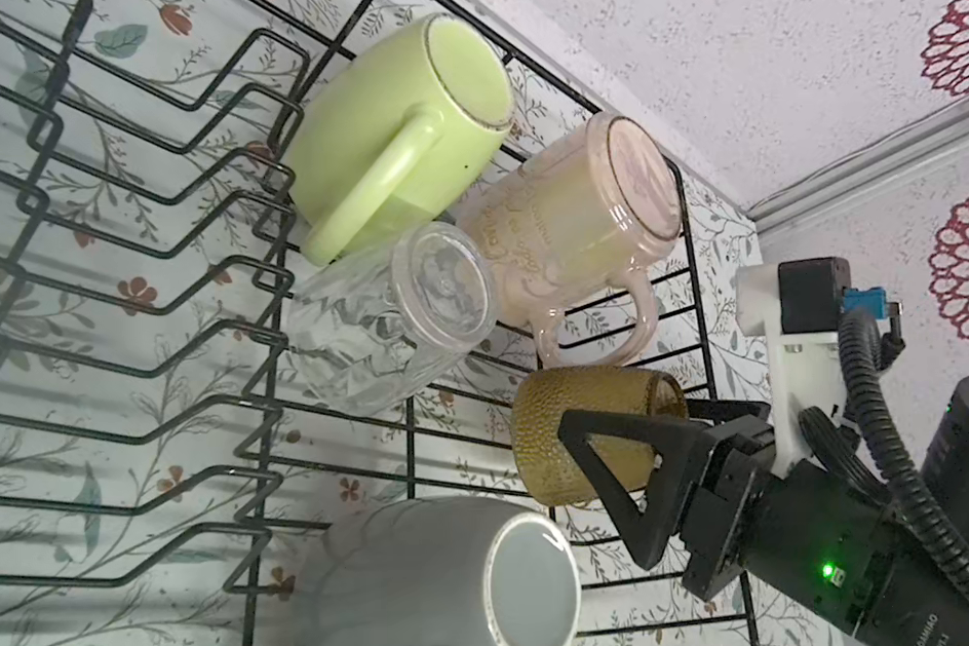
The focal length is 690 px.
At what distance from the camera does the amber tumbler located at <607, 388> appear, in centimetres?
Depth: 36.8 cm.
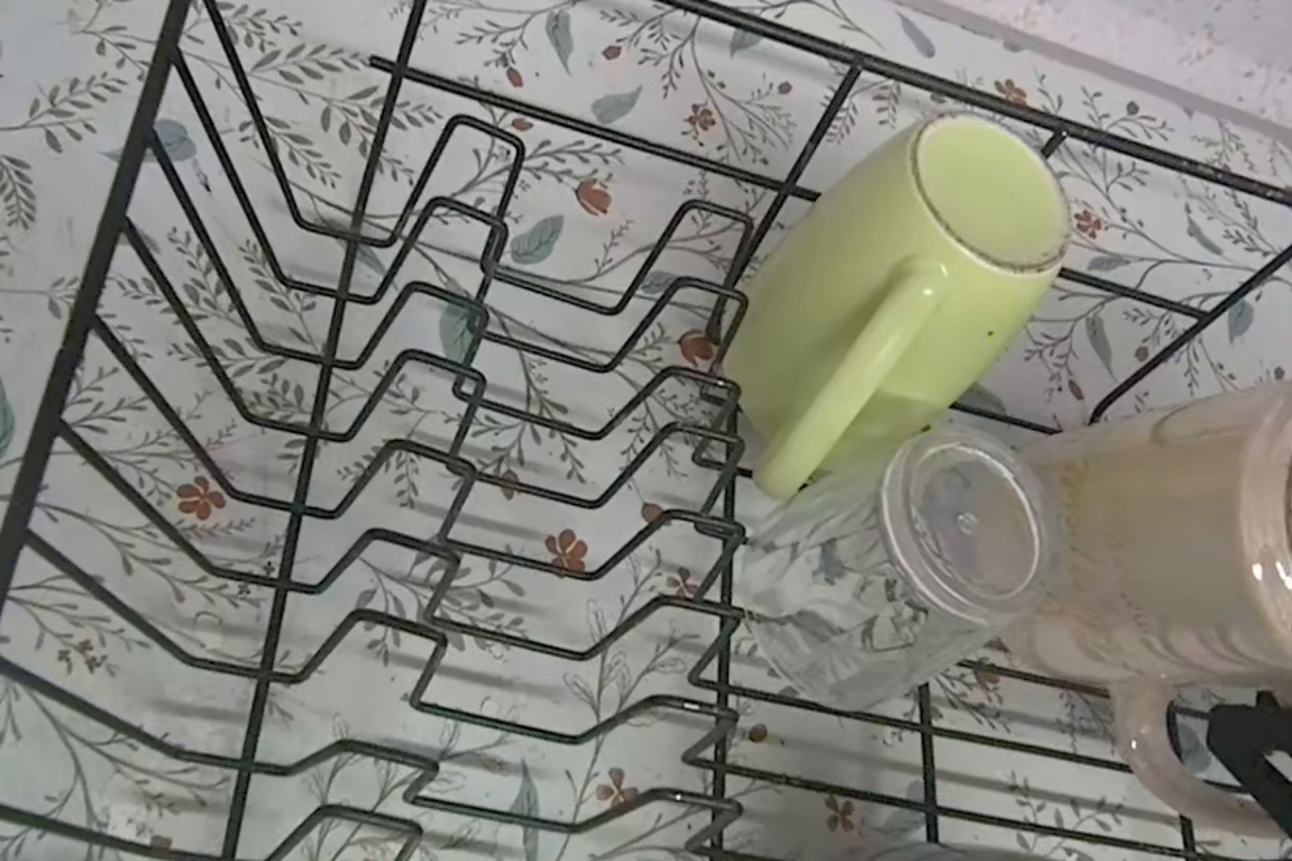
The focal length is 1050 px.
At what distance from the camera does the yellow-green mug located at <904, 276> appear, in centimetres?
Depth: 30.9 cm.
